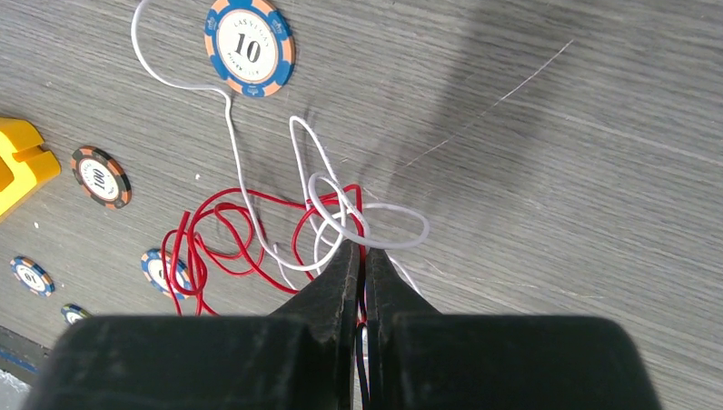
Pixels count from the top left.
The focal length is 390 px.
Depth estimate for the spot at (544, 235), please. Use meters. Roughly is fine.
0.16 meters.

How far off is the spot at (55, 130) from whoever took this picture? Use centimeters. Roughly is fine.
23 centimeters.

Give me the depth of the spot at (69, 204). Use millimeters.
262 millimeters.

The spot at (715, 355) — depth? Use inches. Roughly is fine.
6 inches.

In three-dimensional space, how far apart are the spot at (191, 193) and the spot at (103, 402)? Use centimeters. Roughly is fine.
20 centimeters.

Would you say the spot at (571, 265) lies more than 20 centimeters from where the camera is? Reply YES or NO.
NO.

